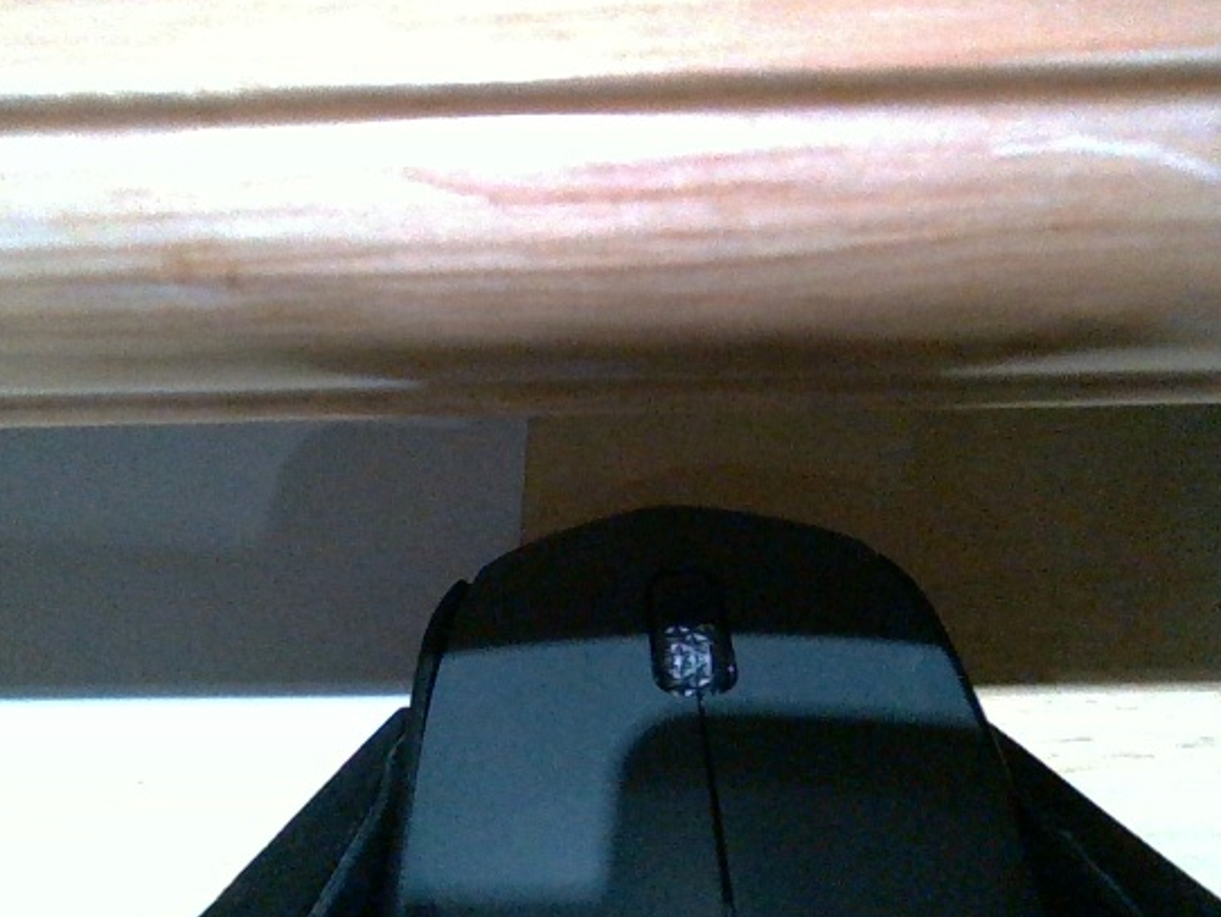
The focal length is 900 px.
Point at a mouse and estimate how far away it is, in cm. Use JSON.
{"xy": [708, 814], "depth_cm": 7.7}
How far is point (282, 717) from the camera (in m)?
0.108
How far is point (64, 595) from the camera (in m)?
0.117
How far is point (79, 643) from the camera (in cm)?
11.4
